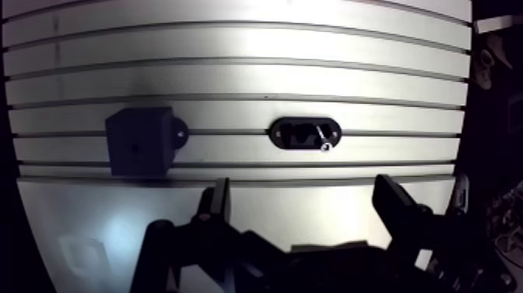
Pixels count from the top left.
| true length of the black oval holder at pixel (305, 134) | 4.3 inches |
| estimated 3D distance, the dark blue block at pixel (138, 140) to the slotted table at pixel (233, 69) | 6.1 inches |
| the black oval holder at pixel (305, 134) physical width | 1.8 inches |
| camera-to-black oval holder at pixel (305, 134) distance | 15.7 inches |
